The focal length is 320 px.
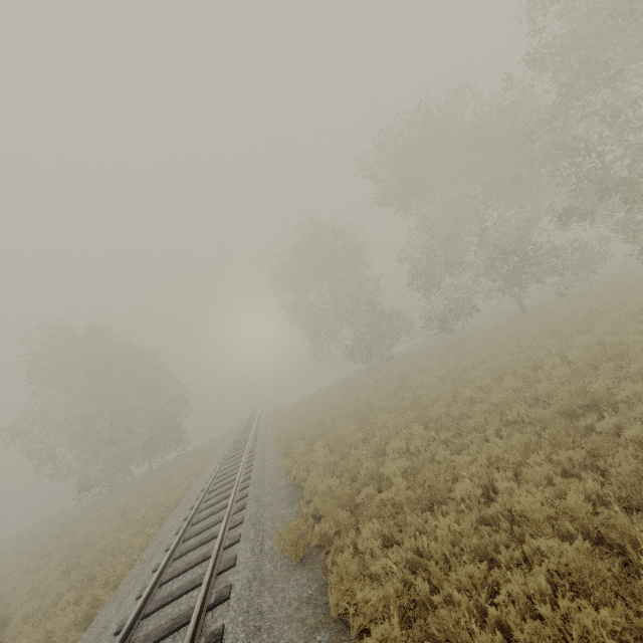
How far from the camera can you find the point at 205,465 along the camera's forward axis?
23672 mm

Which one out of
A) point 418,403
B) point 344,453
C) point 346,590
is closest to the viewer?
point 346,590

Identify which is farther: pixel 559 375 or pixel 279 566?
pixel 559 375

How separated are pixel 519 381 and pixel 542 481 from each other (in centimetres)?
581

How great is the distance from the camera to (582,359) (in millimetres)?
10695

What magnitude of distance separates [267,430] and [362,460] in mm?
16383

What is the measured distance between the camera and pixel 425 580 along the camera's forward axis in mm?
5227

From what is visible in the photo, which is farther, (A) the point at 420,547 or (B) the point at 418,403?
(B) the point at 418,403

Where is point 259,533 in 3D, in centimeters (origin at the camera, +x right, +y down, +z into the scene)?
(-156, 537, 812)

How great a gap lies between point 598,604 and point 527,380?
8470mm

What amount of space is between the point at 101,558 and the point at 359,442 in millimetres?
10962

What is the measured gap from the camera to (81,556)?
584 inches

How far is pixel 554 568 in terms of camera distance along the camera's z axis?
162 inches

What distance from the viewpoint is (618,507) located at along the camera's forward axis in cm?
465

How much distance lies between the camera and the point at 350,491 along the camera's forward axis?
8.70m

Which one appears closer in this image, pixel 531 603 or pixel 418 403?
pixel 531 603

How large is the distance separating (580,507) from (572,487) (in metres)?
0.50

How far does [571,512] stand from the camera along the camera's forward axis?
4621 millimetres

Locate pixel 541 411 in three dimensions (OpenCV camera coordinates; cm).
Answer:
(525, 215, 769)

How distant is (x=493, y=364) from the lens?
14.2m

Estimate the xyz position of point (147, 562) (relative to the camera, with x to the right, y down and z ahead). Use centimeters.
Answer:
(-532, 735, 982)

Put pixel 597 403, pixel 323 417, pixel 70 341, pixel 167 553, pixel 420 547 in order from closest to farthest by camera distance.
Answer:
pixel 420 547
pixel 597 403
pixel 167 553
pixel 323 417
pixel 70 341
